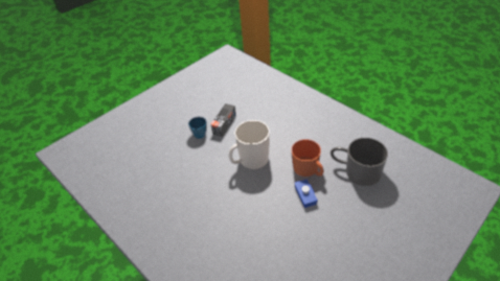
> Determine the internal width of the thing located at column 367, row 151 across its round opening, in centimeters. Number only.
9.0
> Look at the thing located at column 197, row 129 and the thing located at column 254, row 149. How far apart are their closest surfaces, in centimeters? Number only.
11.2
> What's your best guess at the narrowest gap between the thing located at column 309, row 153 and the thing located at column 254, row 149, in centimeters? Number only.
5.6
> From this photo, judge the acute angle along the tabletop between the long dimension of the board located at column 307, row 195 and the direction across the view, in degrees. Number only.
73
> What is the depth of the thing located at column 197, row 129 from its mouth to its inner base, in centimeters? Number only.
4.3
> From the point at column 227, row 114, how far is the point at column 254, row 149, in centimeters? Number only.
19.2
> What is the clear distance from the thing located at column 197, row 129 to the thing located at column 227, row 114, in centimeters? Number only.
0.9
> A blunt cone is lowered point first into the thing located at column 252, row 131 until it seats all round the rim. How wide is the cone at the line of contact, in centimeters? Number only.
8.1
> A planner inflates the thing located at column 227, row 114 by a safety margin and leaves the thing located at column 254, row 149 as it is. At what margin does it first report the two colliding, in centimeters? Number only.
7.8
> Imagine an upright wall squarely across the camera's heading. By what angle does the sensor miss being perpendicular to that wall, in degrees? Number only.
44
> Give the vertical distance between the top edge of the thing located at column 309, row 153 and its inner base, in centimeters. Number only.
6.0
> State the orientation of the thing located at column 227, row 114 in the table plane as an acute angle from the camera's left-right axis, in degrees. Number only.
67
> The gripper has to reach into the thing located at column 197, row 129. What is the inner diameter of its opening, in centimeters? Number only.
4.8
